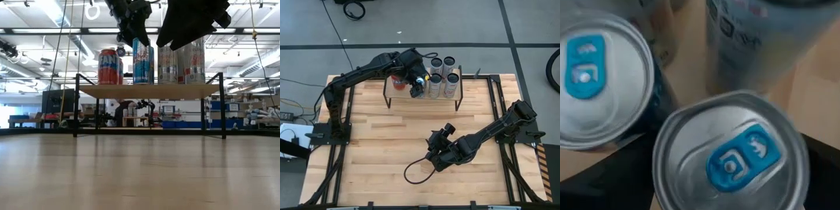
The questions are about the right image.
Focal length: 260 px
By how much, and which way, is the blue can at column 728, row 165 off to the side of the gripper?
3 mm to the left
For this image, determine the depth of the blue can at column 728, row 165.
82 mm
